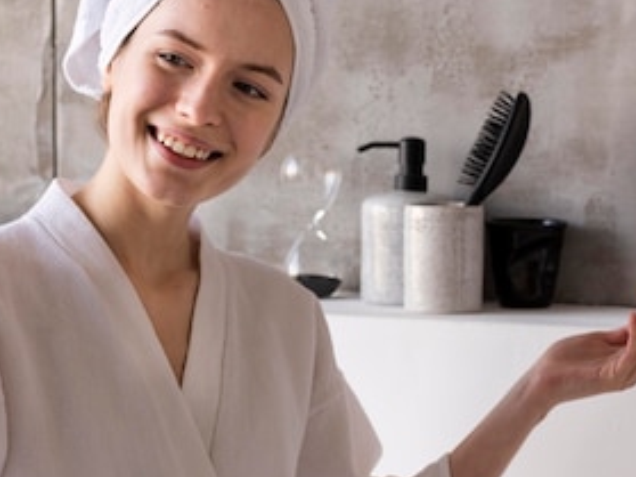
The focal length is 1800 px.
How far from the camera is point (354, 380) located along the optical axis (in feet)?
6.60

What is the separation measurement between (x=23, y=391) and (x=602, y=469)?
30.5 inches

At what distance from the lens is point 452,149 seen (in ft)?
7.03

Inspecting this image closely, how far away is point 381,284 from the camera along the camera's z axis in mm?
2084

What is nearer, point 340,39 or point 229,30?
point 229,30

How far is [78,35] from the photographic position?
1499 millimetres

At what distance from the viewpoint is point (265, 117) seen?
4.74 feet

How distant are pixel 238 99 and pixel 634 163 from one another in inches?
30.1

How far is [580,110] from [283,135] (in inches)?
14.7

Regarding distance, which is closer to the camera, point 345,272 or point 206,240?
point 206,240

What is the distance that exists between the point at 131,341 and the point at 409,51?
82cm

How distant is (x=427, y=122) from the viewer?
2151mm

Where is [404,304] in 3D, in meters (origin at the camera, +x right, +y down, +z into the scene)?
(0.10, 0.08, 2.05)

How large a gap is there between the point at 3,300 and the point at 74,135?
963mm

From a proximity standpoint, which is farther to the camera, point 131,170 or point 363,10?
point 363,10

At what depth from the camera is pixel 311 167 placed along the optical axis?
2.22 m

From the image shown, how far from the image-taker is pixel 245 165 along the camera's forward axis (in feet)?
4.77

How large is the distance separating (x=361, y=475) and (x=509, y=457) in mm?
139

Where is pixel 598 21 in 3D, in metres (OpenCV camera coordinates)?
(0.32, -0.25, 2.06)

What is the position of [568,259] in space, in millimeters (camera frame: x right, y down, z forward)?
(295, 24, 2114)

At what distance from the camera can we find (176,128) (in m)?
1.41
